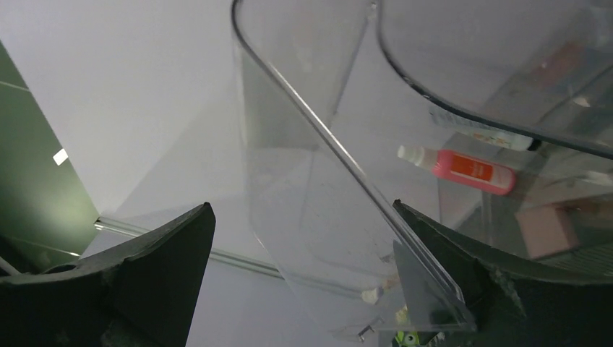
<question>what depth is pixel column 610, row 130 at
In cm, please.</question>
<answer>28.7 cm</answer>
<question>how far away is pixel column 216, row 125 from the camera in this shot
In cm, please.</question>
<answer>62.2 cm</answer>
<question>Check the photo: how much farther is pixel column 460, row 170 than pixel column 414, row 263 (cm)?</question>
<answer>22.1 cm</answer>
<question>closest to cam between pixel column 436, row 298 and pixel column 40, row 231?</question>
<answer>pixel column 436, row 298</answer>
